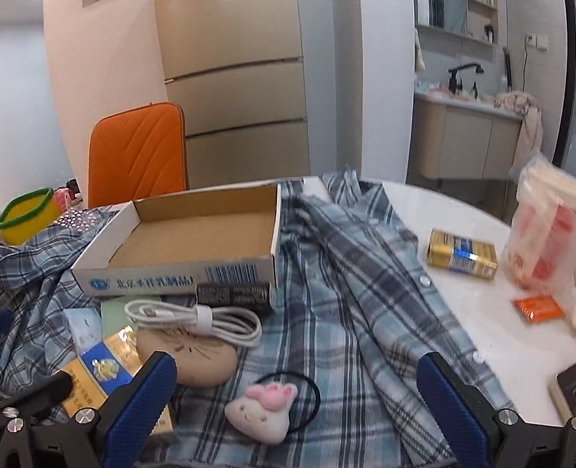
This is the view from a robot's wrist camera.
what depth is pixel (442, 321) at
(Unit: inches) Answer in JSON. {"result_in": 9.1}
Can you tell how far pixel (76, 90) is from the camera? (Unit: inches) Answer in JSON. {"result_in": 49.9}
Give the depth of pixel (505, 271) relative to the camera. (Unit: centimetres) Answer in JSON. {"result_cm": 29.1}
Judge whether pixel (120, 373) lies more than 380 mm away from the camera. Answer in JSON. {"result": false}
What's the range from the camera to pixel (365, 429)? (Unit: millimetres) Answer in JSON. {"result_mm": 165}
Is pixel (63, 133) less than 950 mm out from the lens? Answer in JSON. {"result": false}
